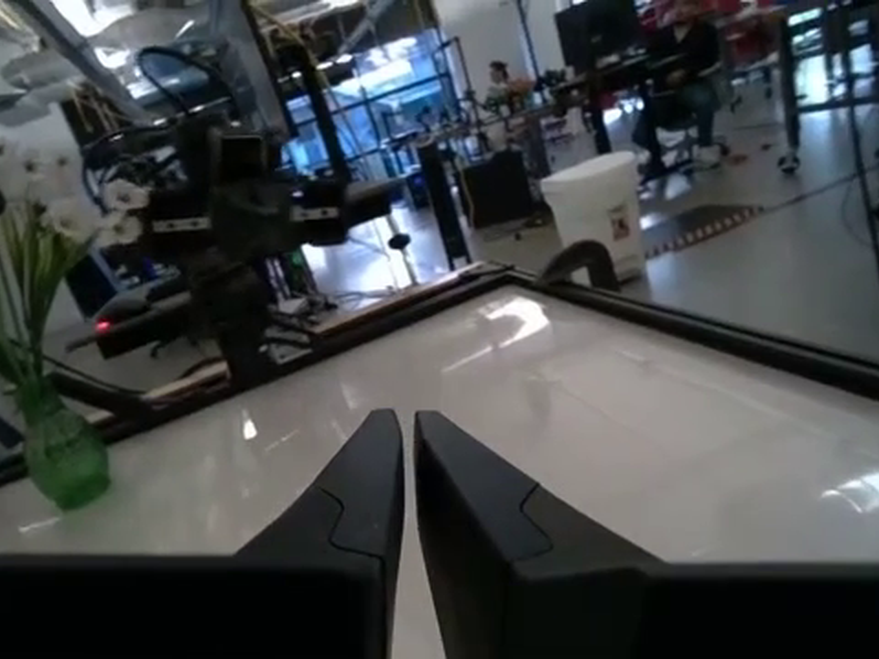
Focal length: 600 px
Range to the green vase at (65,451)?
about 58.7 cm
